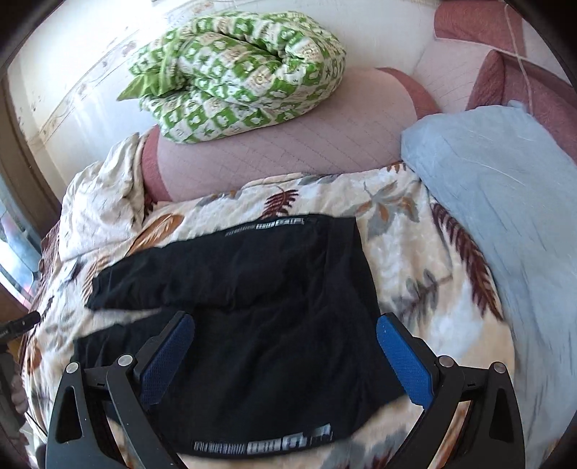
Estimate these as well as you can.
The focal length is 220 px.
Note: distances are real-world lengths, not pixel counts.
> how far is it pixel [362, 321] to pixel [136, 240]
50 centimeters
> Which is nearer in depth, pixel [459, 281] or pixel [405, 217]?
Pixel [459, 281]
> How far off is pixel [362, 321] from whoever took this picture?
21 centimeters
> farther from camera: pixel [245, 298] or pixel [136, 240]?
Pixel [136, 240]
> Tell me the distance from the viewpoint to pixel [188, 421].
16 centimeters
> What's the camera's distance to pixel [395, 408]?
15 centimeters
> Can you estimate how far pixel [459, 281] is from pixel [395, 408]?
16 centimeters
